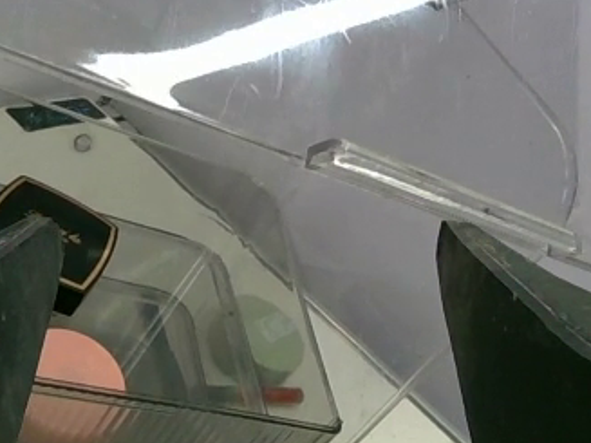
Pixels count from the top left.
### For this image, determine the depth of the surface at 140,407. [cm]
29.3 cm

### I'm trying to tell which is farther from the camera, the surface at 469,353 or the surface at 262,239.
The surface at 262,239

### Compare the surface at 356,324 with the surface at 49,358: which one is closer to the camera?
The surface at 49,358

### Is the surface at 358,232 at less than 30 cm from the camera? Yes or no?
No

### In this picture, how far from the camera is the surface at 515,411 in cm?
10.5 cm

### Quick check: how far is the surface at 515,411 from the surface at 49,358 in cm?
24.8 cm

